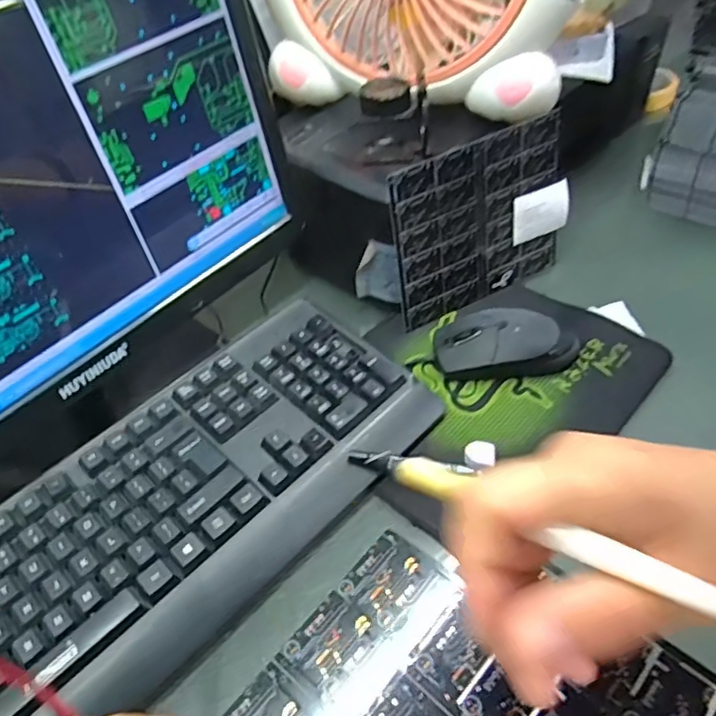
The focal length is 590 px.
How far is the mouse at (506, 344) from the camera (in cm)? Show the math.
Edges: (432, 350), (578, 338)
Real size ≈ 11.8 cm
Size in the image = sqrt((578 - 432)^2 + (350 - 338)^2) = 146 px
Depth = focal length * real size / size in the image = 590 * 11.8 / 146 = 47.7 cm
